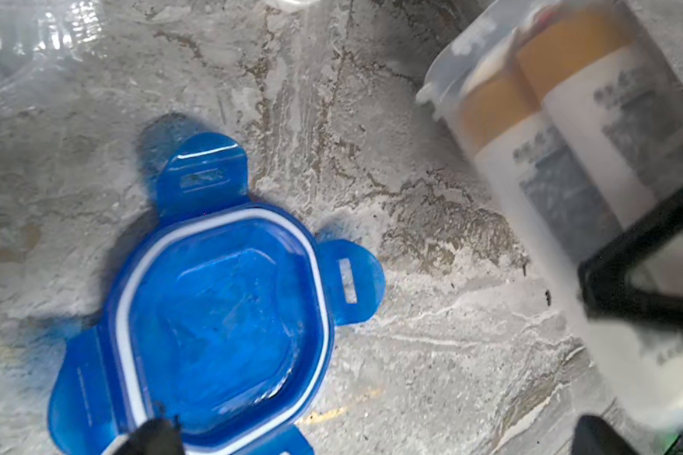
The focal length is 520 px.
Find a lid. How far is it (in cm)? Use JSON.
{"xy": [208, 346], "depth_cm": 18.4}
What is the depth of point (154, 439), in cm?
8.2
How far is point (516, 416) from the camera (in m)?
0.28
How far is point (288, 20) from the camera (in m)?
0.22
